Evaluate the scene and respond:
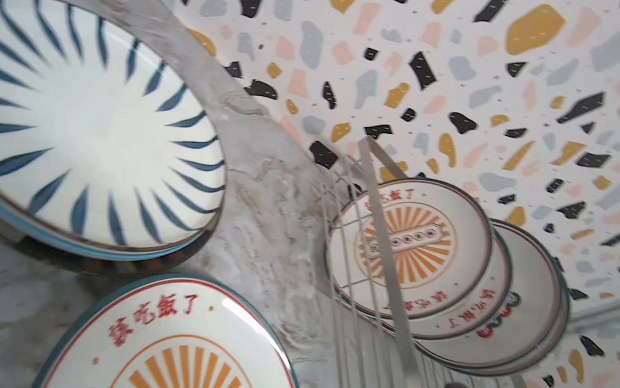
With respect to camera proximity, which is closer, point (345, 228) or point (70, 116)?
point (70, 116)

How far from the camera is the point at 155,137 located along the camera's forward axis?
27.9 cm

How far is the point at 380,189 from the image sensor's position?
0.463 m

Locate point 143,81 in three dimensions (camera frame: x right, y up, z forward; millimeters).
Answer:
(-152, 95, 300)

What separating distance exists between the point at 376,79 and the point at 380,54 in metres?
0.035

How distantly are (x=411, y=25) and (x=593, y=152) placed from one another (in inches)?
14.34

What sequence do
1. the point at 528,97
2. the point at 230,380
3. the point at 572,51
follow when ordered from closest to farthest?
1. the point at 230,380
2. the point at 572,51
3. the point at 528,97

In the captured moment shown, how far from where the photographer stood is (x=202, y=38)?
20.08 inches

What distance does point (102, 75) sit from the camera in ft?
0.877

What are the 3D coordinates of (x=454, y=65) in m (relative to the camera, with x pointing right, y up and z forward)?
(0.205, 0.171, 0.532)

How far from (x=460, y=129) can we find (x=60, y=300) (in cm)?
58.2

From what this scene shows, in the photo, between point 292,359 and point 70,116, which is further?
point 292,359

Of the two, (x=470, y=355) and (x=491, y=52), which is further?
(x=491, y=52)

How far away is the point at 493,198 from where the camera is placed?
2.182ft

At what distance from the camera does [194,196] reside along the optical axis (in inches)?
10.97

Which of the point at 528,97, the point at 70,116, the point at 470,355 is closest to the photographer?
the point at 70,116

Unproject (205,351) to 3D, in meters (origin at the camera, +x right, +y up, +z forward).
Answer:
(-0.079, -0.110, 0.242)

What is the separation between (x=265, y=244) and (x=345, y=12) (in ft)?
1.059

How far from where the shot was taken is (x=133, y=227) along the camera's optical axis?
0.719 ft

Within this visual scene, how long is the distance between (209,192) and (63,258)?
0.419 feet

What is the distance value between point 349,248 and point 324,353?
0.119m

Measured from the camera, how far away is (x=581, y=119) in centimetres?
57.4

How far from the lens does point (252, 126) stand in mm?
476
